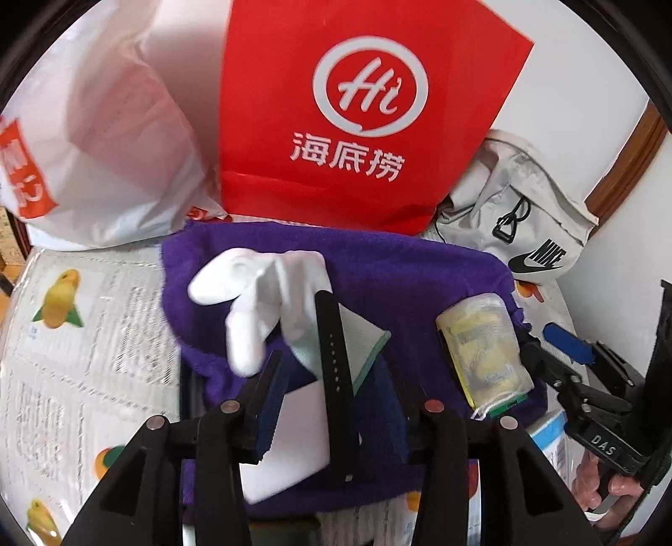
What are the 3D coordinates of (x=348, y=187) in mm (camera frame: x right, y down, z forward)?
(15, -96, 224)

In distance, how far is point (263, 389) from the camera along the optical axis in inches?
3.41

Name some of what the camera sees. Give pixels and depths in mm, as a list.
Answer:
- white glove (269, 290): 143 mm
- black strap (334, 378): 153 mm

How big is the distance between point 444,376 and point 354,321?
10.1cm

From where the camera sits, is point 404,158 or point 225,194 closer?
point 404,158

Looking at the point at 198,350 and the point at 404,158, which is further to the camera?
the point at 404,158

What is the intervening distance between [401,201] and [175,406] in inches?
10.42

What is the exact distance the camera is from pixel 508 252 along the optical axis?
0.278 m

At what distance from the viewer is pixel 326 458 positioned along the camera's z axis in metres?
0.125

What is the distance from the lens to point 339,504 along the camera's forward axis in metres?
0.113

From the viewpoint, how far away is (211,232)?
18.8 cm

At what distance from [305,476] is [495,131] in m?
0.355

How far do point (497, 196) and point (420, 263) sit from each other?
5.30 inches

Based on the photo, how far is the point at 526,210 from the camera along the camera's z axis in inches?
9.37

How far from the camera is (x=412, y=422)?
0.071 m

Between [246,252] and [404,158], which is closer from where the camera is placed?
[246,252]

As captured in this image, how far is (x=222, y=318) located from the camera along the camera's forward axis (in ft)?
0.569

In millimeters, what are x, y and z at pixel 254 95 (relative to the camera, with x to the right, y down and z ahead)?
(-58, -147, 146)
